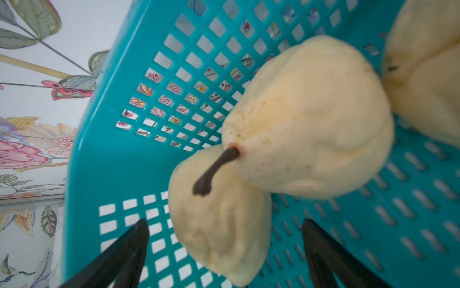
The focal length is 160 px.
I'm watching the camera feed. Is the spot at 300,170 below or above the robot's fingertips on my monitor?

The spot at 300,170 appears above the robot's fingertips in the photo.

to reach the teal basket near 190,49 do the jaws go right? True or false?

False

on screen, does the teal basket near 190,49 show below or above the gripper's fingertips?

The teal basket near 190,49 appears above the gripper's fingertips in the image.

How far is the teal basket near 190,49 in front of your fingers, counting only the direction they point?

That'd be 3.7 cm.

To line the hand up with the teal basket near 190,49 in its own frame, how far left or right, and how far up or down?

Move the gripper 2.0 cm left and 8.9 cm up.

